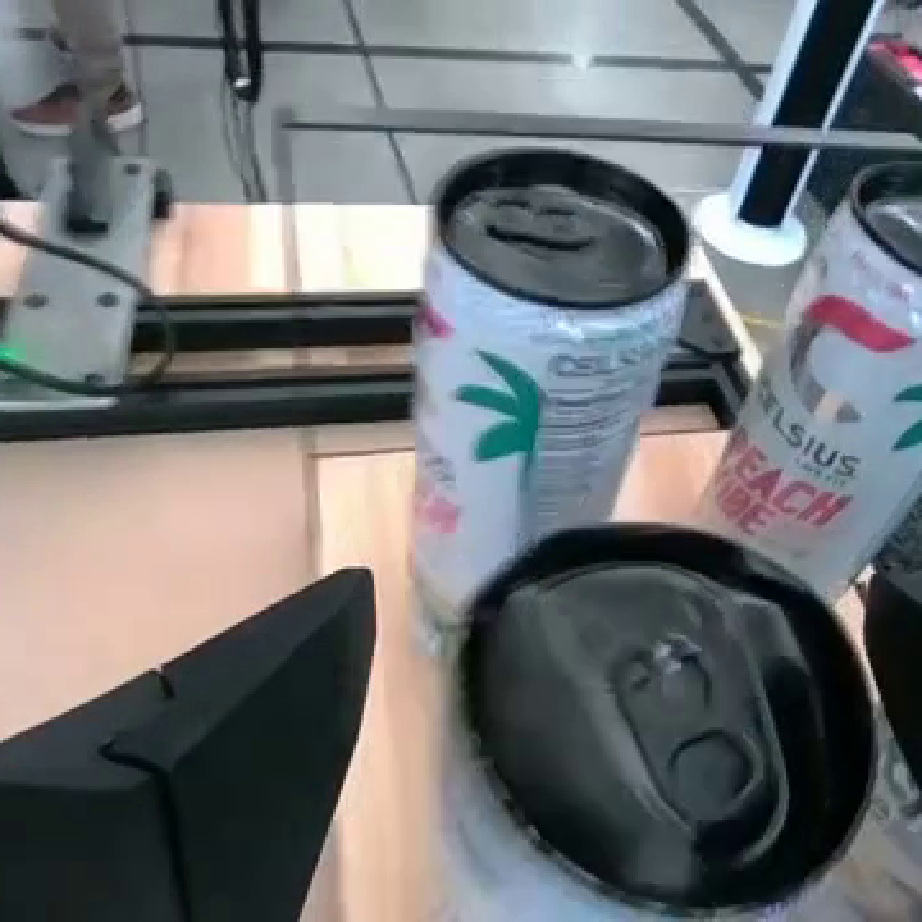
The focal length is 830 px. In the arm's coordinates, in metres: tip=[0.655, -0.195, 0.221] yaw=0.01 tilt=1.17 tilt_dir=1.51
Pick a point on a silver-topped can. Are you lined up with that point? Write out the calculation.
Silver-topped can: pixel (667, 718)
Where the gripper would land if it went straight down: (630, 606)
Gap right in the picture ≈ 0.003 m
Gap up in the picture ≈ -0.017 m
Picture right, in the arm's axes = (cos(yaw), sin(yaw)) = (cos(0.01), sin(0.01)) = (1.000, 0.010)
Picture up, in the arm's axes = (-sin(yaw), cos(yaw)) = (-0.010, 1.000)
Move = gap right * picture right + gap up * picture up = 0.003 * (1.000, 0.010) + (-0.017) * (-0.010, 1.000) = (0.003, -0.017) m
New position = tip + move = (0.655, -0.195) + (0.003, -0.017) = (0.658, -0.212) m
Distance to move = sqrt(0.003^2 + (-0.017)^2) = 0.017 m
Lined up (within 0.02 m)? 0.017 < 0.02, so yes
